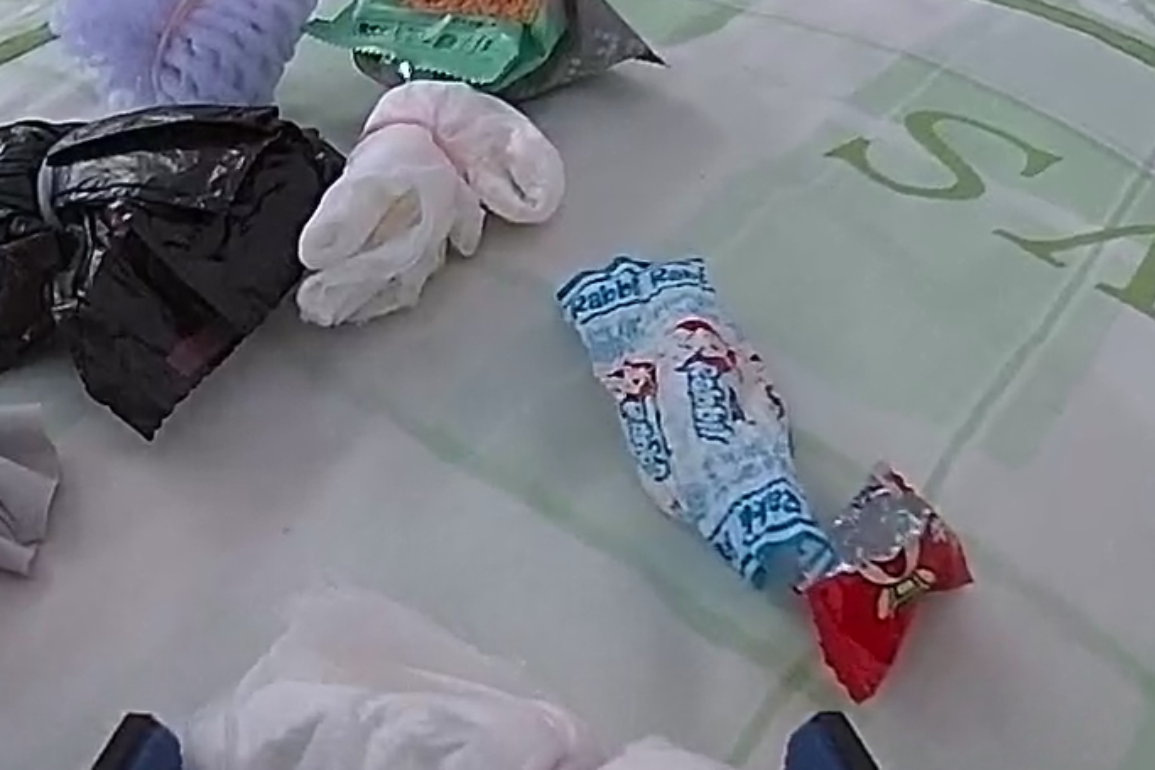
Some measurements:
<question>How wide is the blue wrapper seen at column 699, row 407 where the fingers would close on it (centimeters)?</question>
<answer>Roughly 2.9 cm.</answer>
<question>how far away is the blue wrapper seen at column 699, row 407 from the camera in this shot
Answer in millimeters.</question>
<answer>Estimated at 178 mm.</answer>
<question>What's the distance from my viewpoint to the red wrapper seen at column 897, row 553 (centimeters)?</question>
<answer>14.3 cm, roughly.</answer>
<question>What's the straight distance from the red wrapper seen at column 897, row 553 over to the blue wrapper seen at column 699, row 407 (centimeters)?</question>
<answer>Roughly 4.7 cm in a straight line.</answer>
